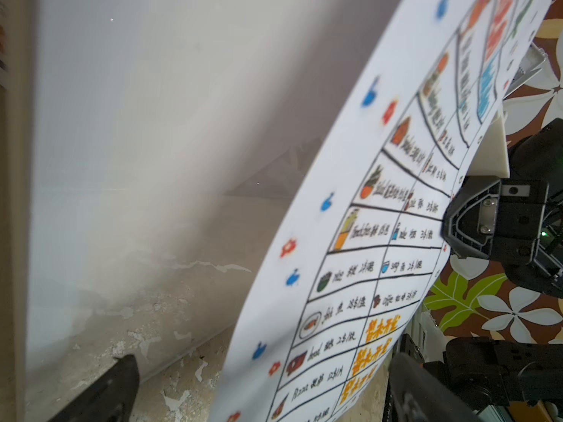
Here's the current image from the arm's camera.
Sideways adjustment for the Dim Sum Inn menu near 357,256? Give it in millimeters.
right: 36
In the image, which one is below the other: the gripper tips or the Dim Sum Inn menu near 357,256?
The gripper tips
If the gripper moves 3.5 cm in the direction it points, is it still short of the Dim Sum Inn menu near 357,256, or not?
No
